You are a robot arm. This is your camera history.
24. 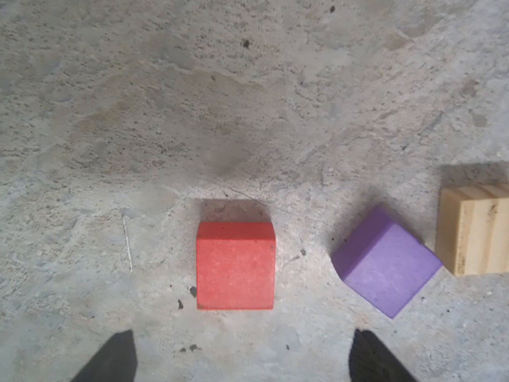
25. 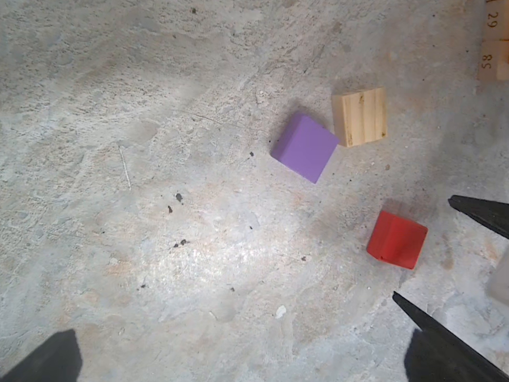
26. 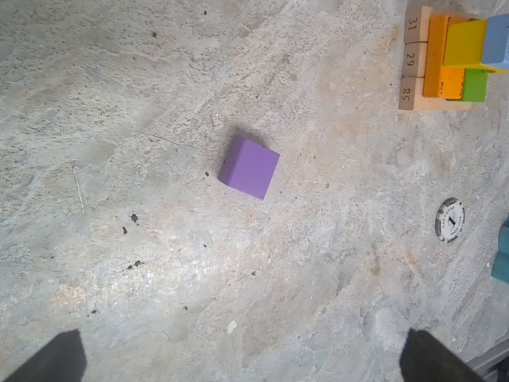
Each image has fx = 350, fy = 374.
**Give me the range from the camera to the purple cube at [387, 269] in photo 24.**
The camera is 13.7cm from the purple cube at [387, 269] in photo 24.

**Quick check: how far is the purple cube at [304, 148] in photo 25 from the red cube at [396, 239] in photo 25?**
Around 9.2cm, point to point.

